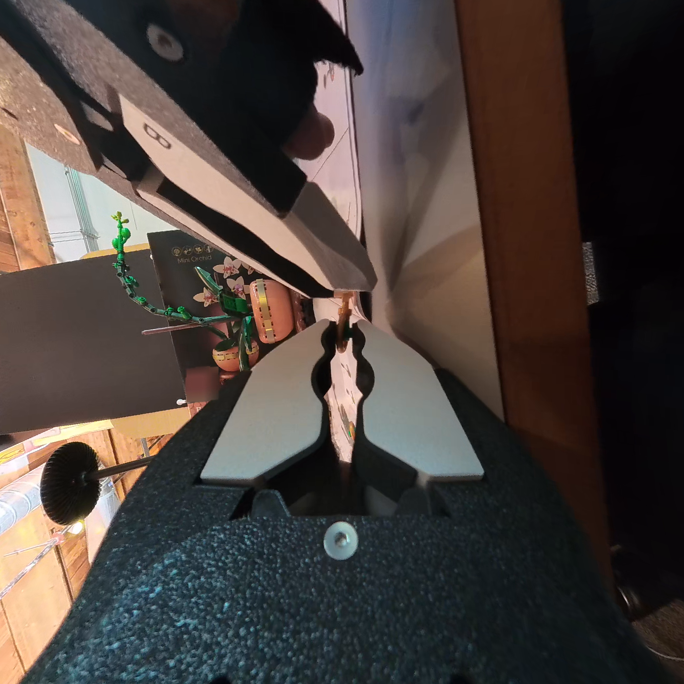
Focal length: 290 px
Of the two, the surface at (27,544) and the surface at (567,20), which one is farther back? Format: JSON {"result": "surface at (27,544)"}
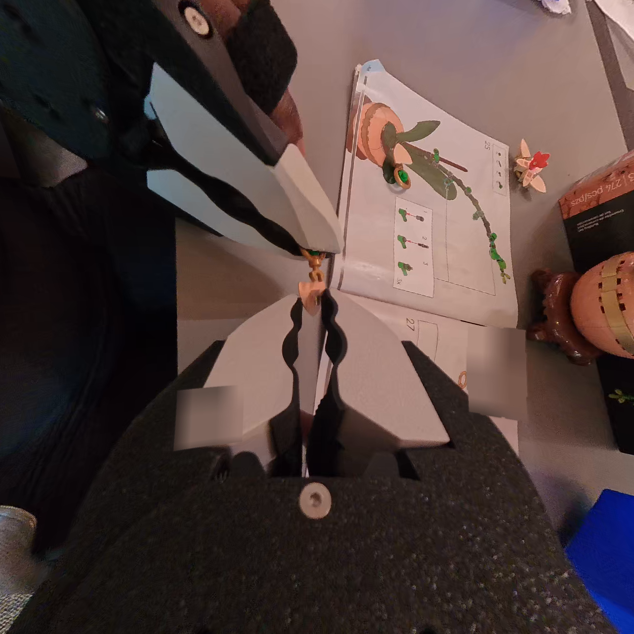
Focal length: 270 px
Of the two, the surface at (592,254) and the surface at (331,95), which one is farther back? Format: JSON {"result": "surface at (592,254)"}
